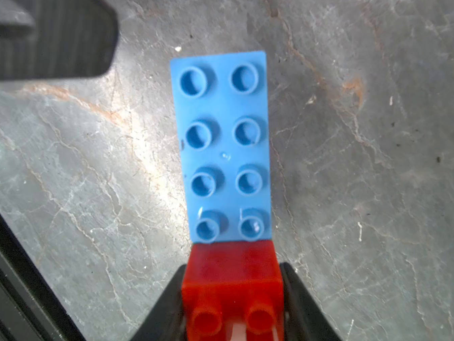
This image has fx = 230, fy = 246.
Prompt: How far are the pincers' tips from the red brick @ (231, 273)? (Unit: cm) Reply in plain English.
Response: Measured from the fingertips, the red brick @ (231, 273) is 2.4 cm away.

